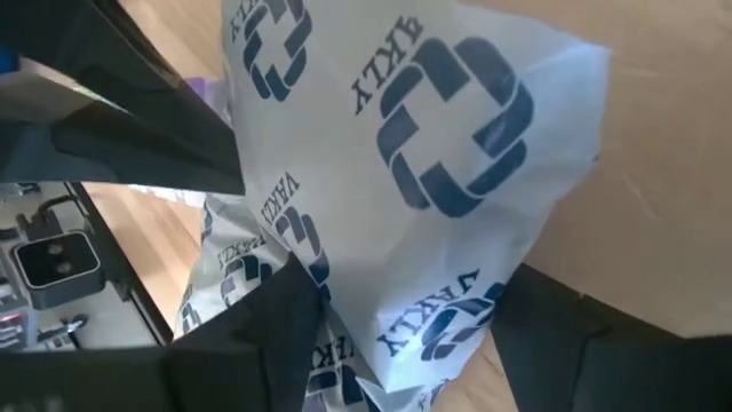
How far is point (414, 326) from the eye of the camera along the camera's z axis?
84 mm

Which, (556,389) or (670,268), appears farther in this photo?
(670,268)

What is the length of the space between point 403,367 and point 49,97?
118 mm

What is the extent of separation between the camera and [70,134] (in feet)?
0.34

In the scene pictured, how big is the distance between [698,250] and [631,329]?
0.130ft

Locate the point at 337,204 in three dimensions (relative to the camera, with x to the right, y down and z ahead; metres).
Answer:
(-0.007, 0.000, 0.086)

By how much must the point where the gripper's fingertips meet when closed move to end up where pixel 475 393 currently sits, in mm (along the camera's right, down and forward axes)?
(26, 44, 13)

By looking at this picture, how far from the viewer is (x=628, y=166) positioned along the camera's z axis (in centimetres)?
8.9

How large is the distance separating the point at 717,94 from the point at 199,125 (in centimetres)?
12.7

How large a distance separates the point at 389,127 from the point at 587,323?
2.00 inches

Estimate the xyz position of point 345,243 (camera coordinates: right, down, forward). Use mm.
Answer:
(-5, 9, 85)

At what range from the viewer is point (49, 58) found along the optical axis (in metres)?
0.09

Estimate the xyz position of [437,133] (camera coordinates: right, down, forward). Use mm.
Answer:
(13, -14, 70)

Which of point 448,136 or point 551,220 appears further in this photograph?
point 551,220

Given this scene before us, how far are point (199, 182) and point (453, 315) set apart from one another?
0.09m

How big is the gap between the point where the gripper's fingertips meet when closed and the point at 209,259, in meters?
0.07

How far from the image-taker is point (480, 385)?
4.74 inches

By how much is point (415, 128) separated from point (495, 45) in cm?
2.0

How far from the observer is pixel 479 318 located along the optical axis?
0.09 meters

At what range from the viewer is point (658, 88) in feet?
0.27

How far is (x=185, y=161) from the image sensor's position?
0.11m

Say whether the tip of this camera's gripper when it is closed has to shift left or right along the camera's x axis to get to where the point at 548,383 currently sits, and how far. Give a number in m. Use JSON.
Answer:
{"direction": "right", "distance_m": 0.023}

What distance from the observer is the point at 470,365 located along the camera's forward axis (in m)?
0.12

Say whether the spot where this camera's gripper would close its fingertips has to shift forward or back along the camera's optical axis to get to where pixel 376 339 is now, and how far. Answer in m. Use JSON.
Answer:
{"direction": "back", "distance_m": 0.023}

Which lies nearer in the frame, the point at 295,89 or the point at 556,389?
the point at 556,389
